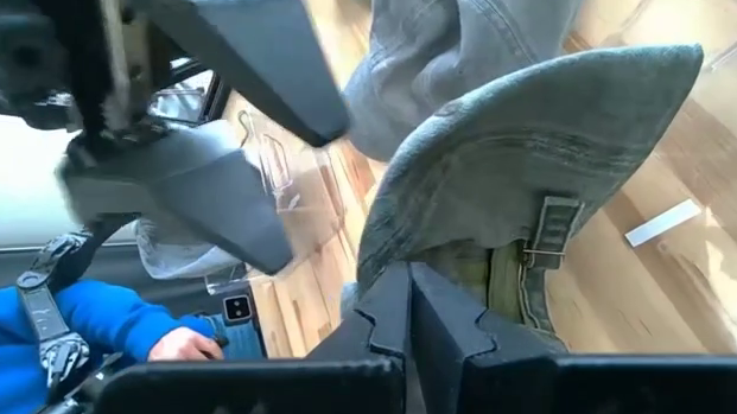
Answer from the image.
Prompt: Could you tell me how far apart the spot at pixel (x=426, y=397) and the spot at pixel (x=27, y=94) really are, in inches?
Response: 6.1 in

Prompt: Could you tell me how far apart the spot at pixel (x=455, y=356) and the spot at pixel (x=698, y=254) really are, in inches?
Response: 8.8 in

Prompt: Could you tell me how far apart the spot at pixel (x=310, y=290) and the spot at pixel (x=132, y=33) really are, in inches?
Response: 17.9 in

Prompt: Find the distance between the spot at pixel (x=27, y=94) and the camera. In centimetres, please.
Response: 12.7 cm

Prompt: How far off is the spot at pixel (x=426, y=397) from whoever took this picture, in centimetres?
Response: 8.4 cm

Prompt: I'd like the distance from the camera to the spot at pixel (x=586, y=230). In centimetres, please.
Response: 25.5 cm

